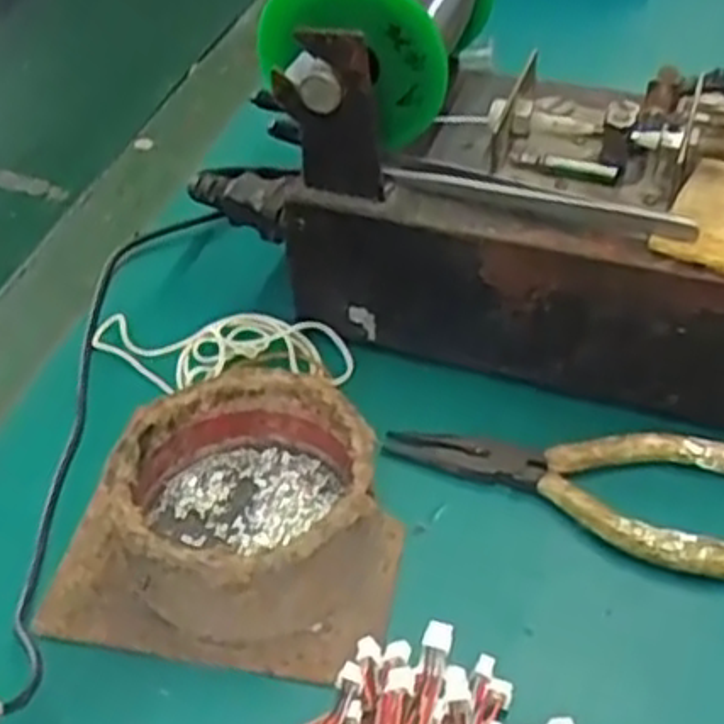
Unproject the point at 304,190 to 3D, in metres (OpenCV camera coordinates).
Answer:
(-0.021, -0.062, 0.378)

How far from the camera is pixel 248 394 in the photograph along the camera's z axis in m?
0.35

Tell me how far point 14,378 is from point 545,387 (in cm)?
20.7

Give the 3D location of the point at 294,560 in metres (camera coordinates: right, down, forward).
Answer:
(-0.020, 0.057, 0.299)

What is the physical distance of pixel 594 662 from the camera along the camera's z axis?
12.53 inches

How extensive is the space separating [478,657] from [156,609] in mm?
101

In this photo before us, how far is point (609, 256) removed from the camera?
351 mm

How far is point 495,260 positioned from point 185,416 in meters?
0.12

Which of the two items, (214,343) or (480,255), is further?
(214,343)

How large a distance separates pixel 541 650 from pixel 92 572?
0.15m

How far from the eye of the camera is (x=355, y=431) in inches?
13.22

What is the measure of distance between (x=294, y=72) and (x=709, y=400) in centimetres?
18.9

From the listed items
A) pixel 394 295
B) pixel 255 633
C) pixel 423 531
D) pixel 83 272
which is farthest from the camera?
pixel 83 272

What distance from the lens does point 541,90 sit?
1.363ft

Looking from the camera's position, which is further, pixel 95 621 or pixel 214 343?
pixel 214 343

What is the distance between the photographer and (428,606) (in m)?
0.33

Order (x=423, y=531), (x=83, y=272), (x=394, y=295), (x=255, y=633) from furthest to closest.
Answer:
(x=83, y=272)
(x=394, y=295)
(x=423, y=531)
(x=255, y=633)

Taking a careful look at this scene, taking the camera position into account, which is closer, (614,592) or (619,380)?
(614,592)

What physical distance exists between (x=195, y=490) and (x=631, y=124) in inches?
7.93

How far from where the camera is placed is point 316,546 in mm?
300

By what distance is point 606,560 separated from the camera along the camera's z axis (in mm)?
344

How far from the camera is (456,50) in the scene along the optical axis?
1.429 feet

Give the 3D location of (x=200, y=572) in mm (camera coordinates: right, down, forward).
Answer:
(-46, 60, 296)
